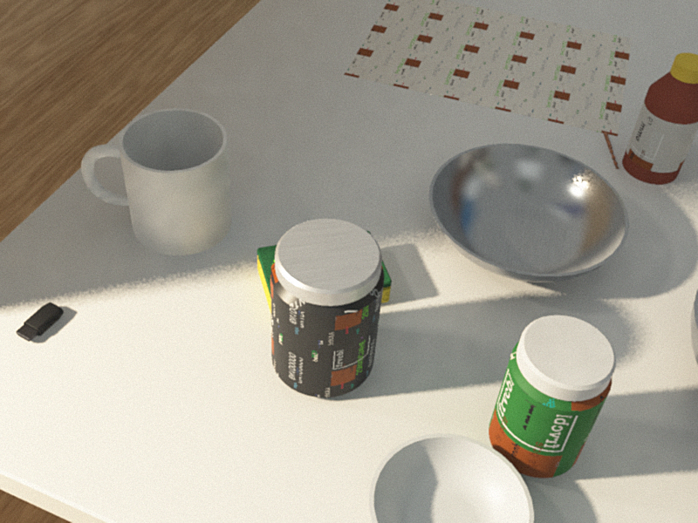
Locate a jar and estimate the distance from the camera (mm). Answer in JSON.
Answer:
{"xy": [551, 395], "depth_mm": 507}

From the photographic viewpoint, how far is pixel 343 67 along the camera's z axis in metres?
0.922

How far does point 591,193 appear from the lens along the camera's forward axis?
2.461 feet

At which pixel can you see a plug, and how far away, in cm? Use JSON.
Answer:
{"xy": [40, 322], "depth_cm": 63.2}

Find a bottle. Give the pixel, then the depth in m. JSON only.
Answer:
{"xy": [665, 125], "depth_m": 0.762}

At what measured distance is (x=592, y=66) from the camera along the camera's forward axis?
95.3cm

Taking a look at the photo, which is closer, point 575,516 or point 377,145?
point 575,516

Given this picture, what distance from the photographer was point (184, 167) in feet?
2.432

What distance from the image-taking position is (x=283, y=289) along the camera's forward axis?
54.8 cm

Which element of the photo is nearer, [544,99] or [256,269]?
[256,269]

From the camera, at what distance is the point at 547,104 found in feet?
2.934

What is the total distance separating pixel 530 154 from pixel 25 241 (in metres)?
0.454

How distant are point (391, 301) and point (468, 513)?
19.4 cm

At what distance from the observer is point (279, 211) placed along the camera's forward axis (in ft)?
2.459

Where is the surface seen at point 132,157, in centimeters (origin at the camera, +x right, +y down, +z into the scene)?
(-18.1, -8.7, 69.6)

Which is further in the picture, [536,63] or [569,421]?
[536,63]

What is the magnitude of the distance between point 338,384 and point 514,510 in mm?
147

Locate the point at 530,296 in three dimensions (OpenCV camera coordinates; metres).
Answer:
(0.150, 0.029, 0.693)

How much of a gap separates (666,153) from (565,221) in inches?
4.87

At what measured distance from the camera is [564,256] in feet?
2.372
